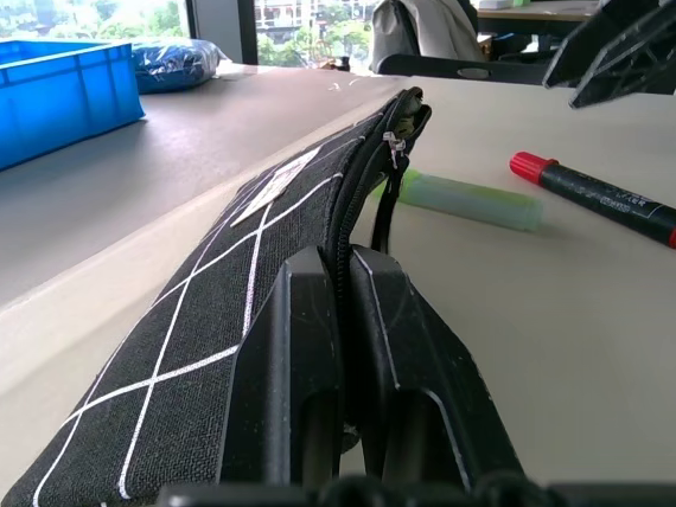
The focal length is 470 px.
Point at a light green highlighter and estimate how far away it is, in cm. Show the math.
Location: (490, 205)
Endpoints: (467, 218), (475, 185)
Apparent size = sqrt((475 - 467)**2 + (218 - 185)**2) = 34 px
Real size ~ 2.1 cm
Depth = focal length * real size / apparent size = 470 * 2.1 / 34 = 29.0 cm
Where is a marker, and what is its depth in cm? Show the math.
Location: (641, 213)
Endpoints: (590, 209), (603, 181)
Apparent size = sqrt((603 - 590)**2 + (209 - 181)**2) = 31 px
Real size ~ 1.8 cm
Depth = focal length * real size / apparent size = 470 * 1.8 / 31 = 27.3 cm
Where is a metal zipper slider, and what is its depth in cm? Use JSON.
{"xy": [397, 145], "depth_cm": 13.8}
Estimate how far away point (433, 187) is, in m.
0.29
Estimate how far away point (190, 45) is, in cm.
63.8
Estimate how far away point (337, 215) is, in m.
0.11
